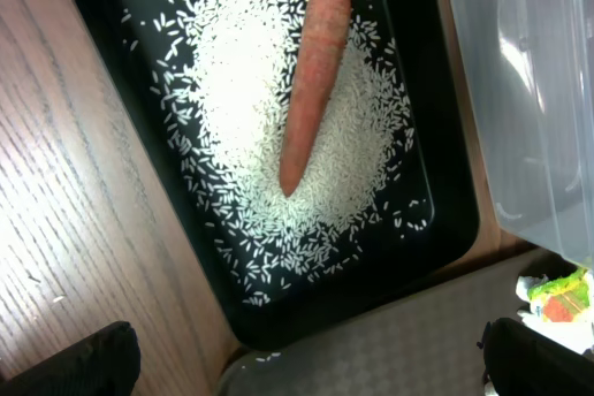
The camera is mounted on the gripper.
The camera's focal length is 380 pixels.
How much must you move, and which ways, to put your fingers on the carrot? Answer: Right 1.0 cm, up 7.0 cm, forward 16.7 cm
